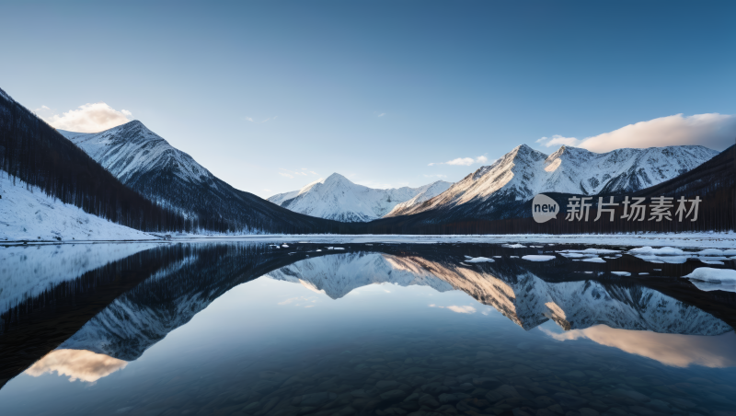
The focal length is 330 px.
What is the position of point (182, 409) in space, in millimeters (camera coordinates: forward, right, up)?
(7977, -4494, -4873)

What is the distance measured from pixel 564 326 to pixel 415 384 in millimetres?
10190

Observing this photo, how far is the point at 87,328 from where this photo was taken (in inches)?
561

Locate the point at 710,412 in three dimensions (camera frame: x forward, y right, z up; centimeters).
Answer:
(763, 795, -475)

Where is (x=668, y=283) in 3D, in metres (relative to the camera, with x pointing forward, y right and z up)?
(26.20, 23.92, -5.97)

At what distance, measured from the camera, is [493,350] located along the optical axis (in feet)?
39.9

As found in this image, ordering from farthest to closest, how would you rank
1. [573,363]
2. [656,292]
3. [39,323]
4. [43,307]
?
[656,292] → [43,307] → [39,323] → [573,363]

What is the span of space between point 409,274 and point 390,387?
2483 cm

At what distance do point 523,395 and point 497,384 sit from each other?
75 centimetres

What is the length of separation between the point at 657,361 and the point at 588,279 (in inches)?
775

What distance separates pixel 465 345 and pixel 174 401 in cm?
973

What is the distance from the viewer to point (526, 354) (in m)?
11.7

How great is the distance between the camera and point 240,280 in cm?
3042

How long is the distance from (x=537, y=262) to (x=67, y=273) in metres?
51.4

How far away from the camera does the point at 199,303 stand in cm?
2061

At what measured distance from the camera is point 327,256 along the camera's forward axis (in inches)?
2290

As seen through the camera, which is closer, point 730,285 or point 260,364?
point 260,364

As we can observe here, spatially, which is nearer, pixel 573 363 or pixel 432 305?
pixel 573 363

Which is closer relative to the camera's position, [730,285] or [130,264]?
[730,285]

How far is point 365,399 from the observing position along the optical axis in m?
8.30

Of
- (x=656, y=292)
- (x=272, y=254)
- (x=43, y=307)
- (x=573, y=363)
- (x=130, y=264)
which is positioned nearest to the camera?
(x=573, y=363)

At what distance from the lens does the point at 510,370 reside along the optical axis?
1018 cm

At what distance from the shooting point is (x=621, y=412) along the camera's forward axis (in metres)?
7.65
